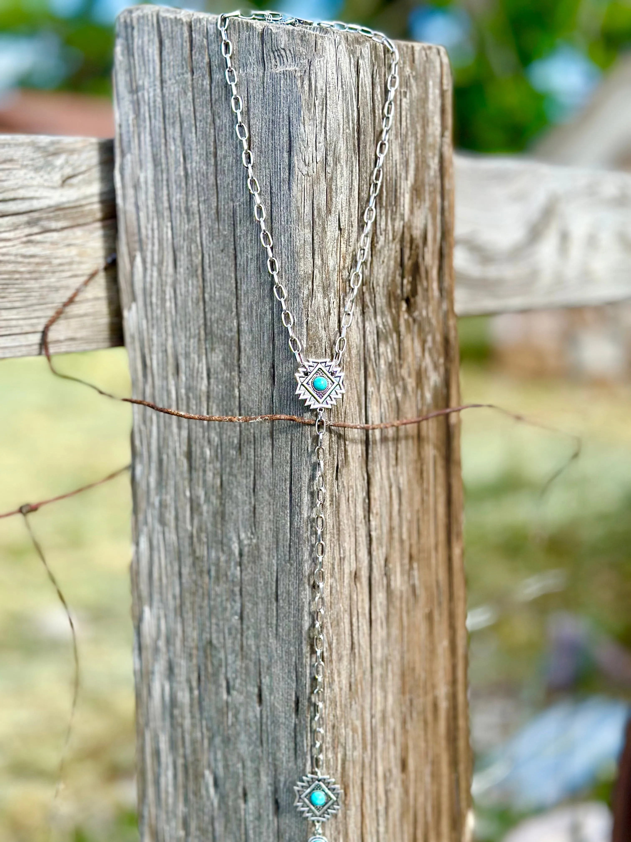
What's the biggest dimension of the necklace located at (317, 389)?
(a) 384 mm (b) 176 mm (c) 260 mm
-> a
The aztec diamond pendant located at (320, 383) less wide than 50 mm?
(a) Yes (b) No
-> a
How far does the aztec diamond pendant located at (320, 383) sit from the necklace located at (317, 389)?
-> 3 mm.
